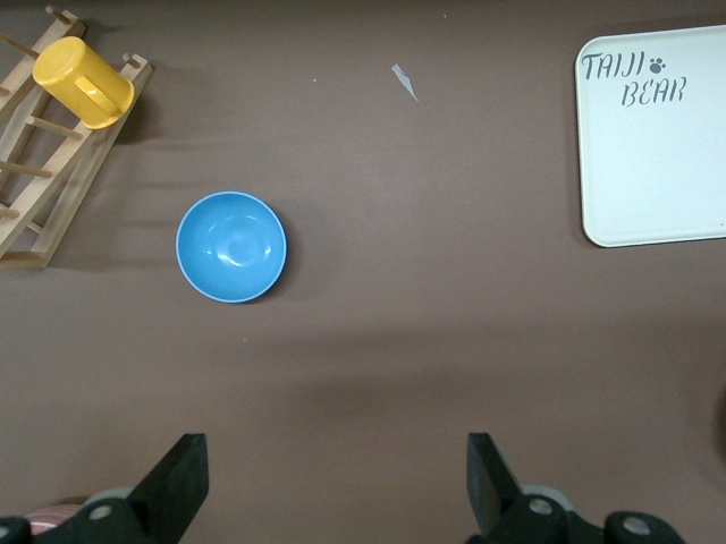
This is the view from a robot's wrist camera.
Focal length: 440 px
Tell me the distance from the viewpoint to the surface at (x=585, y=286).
Roughly 57.6cm from the viewpoint.

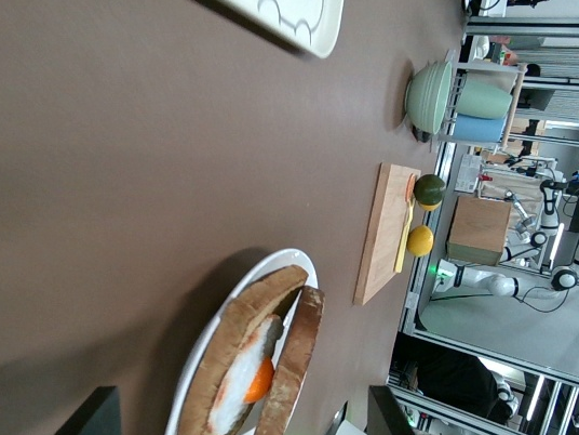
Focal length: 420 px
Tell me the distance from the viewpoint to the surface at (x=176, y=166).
Roughly 23.1cm from the viewpoint.

